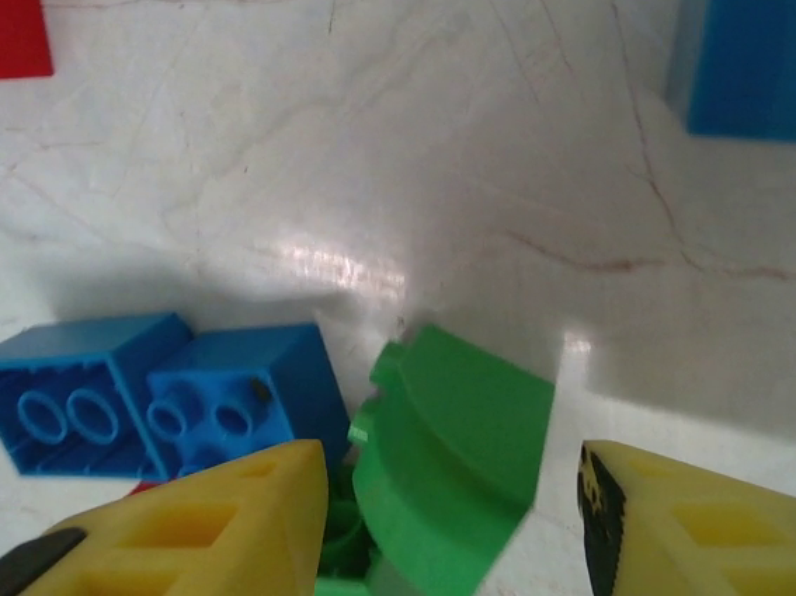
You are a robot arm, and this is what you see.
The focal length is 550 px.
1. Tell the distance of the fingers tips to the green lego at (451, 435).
0.9 cm
